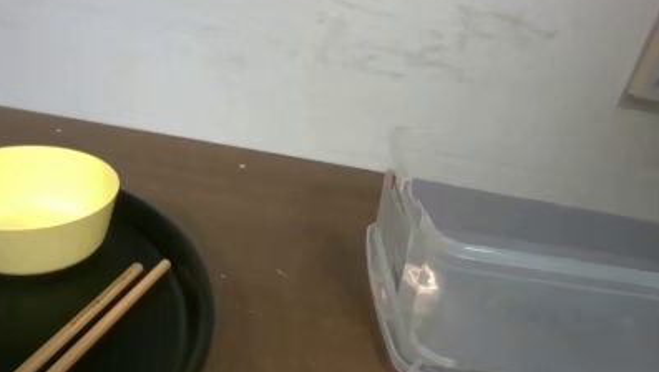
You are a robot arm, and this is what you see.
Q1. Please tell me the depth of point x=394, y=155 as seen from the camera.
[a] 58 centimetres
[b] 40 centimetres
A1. b

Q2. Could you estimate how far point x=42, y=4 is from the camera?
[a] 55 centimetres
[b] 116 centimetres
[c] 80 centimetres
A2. a

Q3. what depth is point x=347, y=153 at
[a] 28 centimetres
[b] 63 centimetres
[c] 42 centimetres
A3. b

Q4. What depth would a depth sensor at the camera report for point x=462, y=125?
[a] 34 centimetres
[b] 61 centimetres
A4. b

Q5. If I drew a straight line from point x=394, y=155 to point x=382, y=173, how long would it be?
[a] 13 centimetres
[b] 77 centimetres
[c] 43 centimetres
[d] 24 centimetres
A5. d

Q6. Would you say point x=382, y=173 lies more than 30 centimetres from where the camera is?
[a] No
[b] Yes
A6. b

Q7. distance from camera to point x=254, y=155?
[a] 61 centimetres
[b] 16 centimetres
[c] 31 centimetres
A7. a

